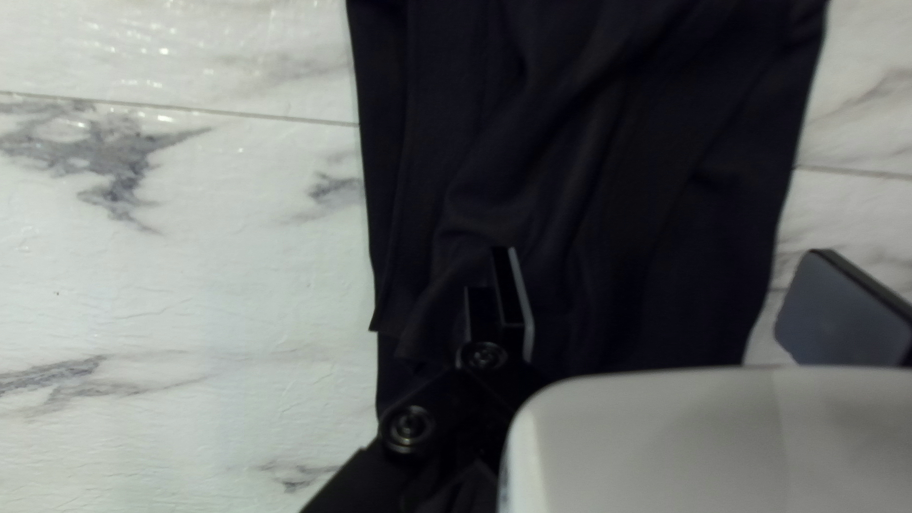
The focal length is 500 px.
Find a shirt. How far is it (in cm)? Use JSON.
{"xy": [608, 171], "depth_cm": 19.0}
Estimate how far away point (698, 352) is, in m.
0.236
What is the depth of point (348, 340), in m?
0.249
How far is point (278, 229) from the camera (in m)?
0.222
